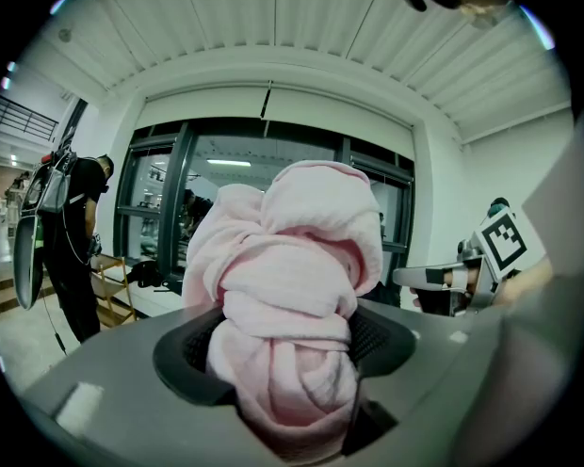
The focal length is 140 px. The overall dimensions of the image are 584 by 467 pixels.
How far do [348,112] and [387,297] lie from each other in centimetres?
187.4

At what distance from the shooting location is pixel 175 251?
1287 millimetres

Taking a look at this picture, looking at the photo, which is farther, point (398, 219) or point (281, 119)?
point (398, 219)

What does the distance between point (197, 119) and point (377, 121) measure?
1.889 meters

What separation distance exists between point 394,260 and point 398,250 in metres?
0.233

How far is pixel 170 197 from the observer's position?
1125 millimetres

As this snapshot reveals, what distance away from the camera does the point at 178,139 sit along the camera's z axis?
1.064 m

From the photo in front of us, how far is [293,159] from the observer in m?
3.452

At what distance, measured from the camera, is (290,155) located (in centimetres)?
328.3

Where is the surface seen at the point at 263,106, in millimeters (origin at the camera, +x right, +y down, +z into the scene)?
(-275, -1212, 1081)

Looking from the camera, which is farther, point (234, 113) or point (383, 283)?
point (383, 283)

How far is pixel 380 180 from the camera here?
1.374 m

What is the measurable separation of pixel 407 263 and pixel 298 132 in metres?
1.900

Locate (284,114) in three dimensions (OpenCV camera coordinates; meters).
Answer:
(-0.067, -1.107, 1.092)

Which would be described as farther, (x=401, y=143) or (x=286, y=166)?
(x=286, y=166)

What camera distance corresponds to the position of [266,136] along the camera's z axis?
1.377 metres

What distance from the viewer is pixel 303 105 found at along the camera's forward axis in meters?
1.099

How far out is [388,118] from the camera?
1163 mm

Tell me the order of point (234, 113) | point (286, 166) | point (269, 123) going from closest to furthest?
point (234, 113)
point (269, 123)
point (286, 166)

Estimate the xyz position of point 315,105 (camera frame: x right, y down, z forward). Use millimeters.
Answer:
(223, -1251, 1107)

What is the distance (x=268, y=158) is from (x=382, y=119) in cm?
293.3

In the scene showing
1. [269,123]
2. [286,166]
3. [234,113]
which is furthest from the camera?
[286,166]

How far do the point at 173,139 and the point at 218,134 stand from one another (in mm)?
492
